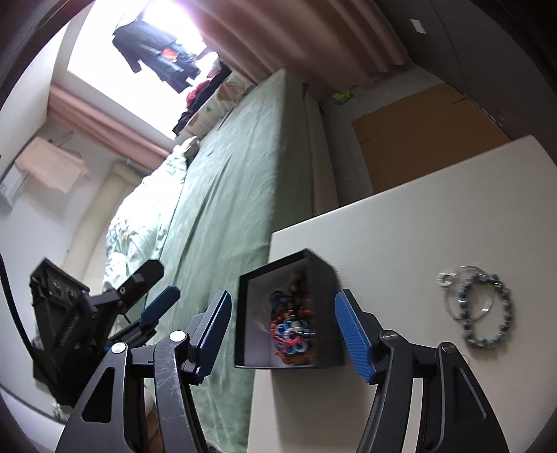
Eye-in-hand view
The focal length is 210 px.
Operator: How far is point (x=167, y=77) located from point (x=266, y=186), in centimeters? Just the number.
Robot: 183.3
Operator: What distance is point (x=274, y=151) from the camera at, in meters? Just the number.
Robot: 0.528
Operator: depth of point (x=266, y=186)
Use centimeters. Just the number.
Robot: 45.8
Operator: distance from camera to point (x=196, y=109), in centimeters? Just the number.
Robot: 150.8
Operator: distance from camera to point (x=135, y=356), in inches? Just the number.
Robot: 2.5
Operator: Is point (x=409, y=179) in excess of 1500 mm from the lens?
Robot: No.
